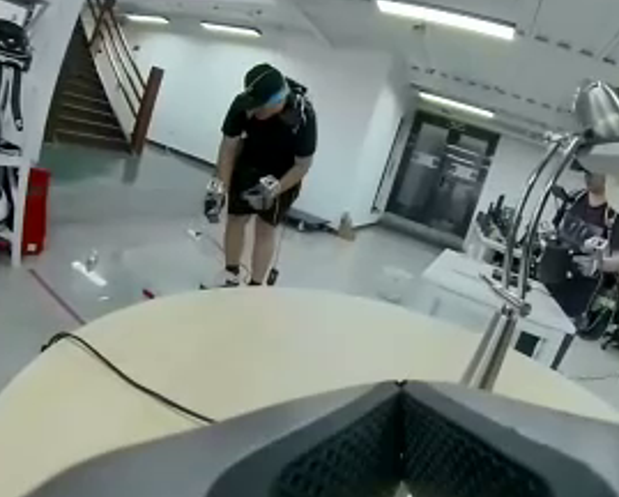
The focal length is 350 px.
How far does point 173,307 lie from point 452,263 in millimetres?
1281

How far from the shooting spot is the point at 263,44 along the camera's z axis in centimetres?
489.2

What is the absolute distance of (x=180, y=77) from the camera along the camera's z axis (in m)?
5.358

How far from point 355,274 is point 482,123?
3092 millimetres

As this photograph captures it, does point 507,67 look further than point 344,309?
Yes

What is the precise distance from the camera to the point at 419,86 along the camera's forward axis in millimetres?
4829

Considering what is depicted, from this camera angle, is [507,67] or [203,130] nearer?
[507,67]

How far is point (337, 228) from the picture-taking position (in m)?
5.002

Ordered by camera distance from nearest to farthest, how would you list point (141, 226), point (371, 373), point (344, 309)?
point (371, 373)
point (344, 309)
point (141, 226)

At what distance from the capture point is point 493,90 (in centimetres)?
438.3

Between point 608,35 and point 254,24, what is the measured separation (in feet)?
15.844

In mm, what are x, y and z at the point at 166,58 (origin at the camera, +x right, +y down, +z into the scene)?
(-2542, -3104, 5406)

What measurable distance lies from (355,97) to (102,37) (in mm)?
4602

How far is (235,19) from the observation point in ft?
16.022

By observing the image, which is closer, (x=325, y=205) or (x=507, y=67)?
(x=507, y=67)

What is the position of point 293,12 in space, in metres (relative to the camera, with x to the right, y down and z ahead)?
(-0.338, -3.010, 3.958)

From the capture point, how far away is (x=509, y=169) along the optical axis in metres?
4.387

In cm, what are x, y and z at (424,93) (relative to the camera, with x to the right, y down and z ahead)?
(168.8, -239.5, 475.8)

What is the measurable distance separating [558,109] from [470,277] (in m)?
4.547

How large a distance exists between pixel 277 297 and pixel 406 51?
4.964 m

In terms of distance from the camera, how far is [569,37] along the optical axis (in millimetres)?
2322

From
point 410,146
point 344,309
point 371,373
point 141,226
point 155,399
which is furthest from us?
point 410,146

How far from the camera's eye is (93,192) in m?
3.116
